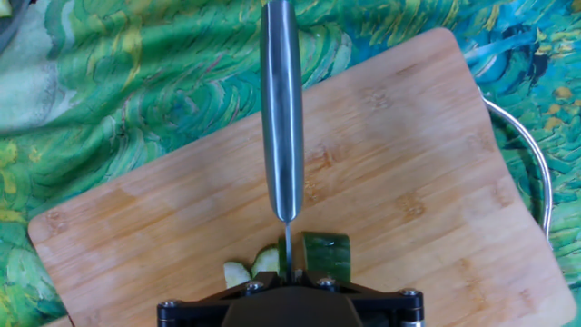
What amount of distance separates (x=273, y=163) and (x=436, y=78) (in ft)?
0.609

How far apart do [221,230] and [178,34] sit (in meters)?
0.147

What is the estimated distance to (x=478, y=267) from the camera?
0.980ft

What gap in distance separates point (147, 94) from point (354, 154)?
159 mm

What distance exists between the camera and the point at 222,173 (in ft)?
0.972

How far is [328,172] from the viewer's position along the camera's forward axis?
296 millimetres

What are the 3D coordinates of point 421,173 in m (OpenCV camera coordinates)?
(0.092, 0.003, 0.296)

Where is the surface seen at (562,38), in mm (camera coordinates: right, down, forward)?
(202, -98, 307)

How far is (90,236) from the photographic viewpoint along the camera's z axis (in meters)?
0.297

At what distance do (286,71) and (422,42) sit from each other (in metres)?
0.181

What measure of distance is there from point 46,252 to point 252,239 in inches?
5.87

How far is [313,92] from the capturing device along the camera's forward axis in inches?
11.65

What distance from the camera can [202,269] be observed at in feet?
0.977

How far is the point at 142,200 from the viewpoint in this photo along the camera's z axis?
296 millimetres

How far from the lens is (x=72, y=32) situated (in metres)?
0.306

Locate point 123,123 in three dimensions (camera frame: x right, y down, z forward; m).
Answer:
(-0.126, -0.034, 0.304)

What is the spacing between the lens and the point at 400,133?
0.970ft

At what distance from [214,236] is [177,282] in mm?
43
